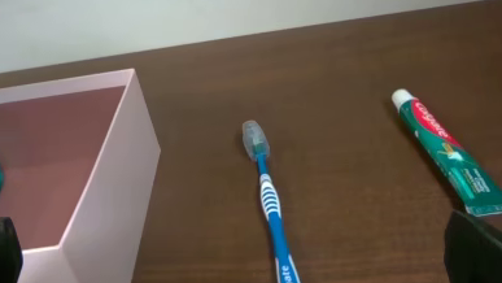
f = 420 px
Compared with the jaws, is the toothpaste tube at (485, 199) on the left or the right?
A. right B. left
A.
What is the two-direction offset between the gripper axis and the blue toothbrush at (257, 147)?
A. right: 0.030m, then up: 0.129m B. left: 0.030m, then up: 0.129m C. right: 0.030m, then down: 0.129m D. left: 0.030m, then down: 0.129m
C.
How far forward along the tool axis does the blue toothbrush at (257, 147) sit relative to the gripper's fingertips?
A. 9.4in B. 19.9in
A.
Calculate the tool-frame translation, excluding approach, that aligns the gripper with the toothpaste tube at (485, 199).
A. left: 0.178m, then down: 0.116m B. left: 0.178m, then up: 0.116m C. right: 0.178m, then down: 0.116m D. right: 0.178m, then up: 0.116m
C.
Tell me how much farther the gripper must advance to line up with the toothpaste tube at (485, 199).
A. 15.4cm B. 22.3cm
A.
